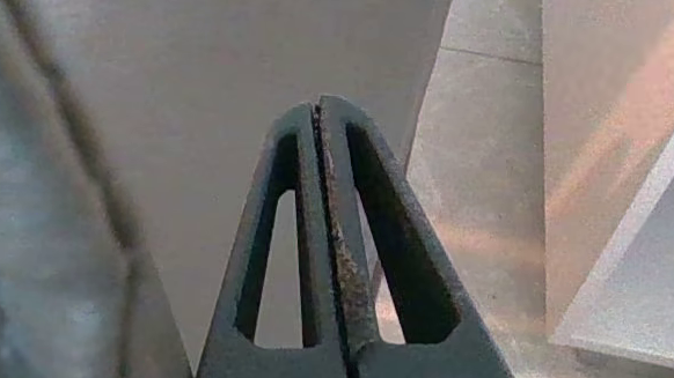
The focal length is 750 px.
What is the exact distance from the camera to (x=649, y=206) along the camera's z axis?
64.1 cm

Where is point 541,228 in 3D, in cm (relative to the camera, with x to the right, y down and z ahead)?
(27.4, 5.1, 104.1)

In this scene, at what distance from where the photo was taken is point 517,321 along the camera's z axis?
0.943 meters

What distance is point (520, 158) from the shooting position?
3.700 feet

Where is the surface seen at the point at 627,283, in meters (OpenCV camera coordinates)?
(0.312, 0.101, 0.843)

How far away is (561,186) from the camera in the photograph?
0.926 meters

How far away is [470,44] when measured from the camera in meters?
1.296

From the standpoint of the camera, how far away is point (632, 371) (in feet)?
2.969

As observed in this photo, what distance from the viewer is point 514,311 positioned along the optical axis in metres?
0.954

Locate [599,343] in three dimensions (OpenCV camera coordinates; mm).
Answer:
(265, 157, 795)

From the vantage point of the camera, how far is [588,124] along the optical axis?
2.767ft

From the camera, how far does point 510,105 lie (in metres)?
1.201
